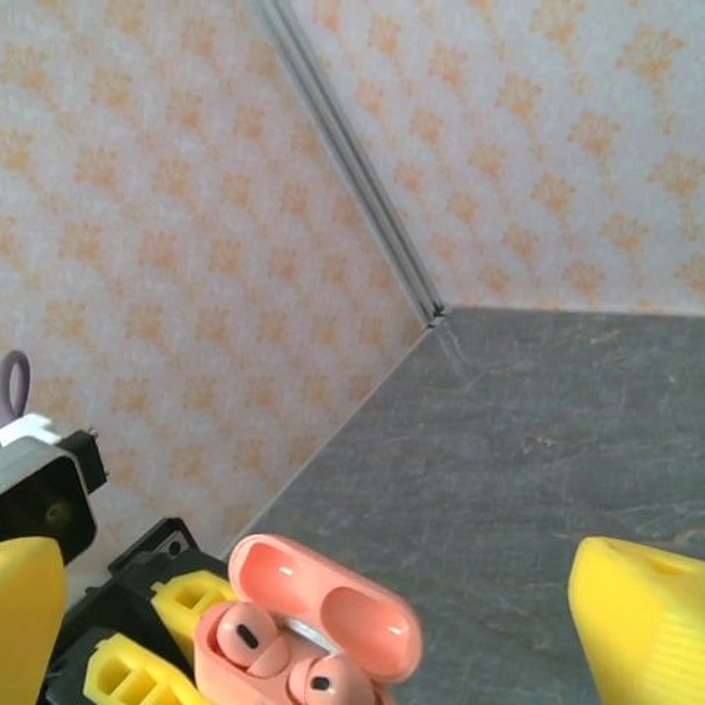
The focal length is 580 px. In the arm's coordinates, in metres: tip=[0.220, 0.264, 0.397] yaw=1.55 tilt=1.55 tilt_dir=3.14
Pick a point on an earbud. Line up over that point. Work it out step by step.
Earbud: at (317, 682)
Where the gripper would land: below the image
Error right in the image ≈ -0.033 m
Error up in the image ≈ 0.022 m
Image right, in the arm's axes = (cos(yaw), sin(yaw)) = (cos(1.55), sin(1.55)) = (0.021, 1.000)
Image up, in the arm's axes = (-sin(yaw), cos(yaw)) = (-1.000, 0.021)
Move = error right · image right + error up · image up = -0.033 · (0.021, 1.000) + 0.022 · (-1.000, 0.021) = (-0.023, -0.033) m
Goal = tip + move = (0.220, 0.264) + (-0.023, -0.033) = (0.197, 0.231) m
Distance to move = √((-0.023)² + (-0.033)²) = 0.040 m
Already lined up (within 0.02 m)? 0.040 ≥ 0.02, so no
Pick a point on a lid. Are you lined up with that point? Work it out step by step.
Lid: at (275, 573)
Where the gripper would land: below the image
Error right in the image ≈ -0.041 m
Error up in the image ≈ 0.051 m
Image right, in the arm's axes = (cos(yaw), sin(yaw)) = (cos(1.55), sin(1.55)) = (0.021, 1.000)
Image up, in the arm's axes = (-sin(yaw), cos(yaw)) = (-1.000, 0.021)
Move = error right · image right + error up · image up = -0.041 · (0.021, 1.000) + 0.051 · (-1.000, 0.021) = (-0.052, -0.040) m
Goal = tip + move = (0.220, 0.264) + (-0.052, -0.040) = (0.168, 0.224) m
Distance to move = √((-0.052)² + (-0.040)²) = 0.066 m
Lined up (within 0.02 m)? 0.066 ≥ 0.02, so no
